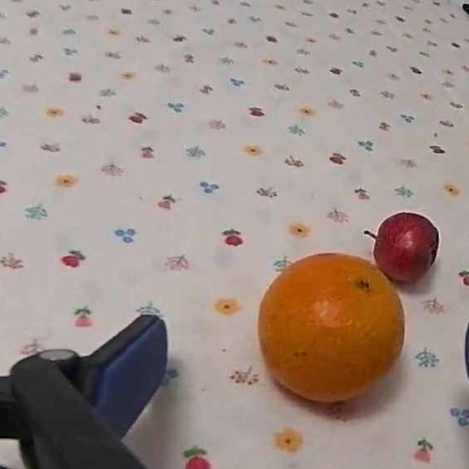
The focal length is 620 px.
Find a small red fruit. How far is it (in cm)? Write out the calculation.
Pixel: (408, 245)
Endpoints: (382, 222), (429, 269)
Size in pixels = √((429 - 382)² + (269 - 222)²) = 66 px
True size ≈ 2.3 cm
Distance from the camera = focal length × true size / size in pixels = 620 × 2.3 / 66 = 21.6 cm
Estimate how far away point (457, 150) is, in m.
0.299
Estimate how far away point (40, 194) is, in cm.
20.5
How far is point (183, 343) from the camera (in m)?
0.173
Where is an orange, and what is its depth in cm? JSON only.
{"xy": [331, 326], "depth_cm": 15.1}
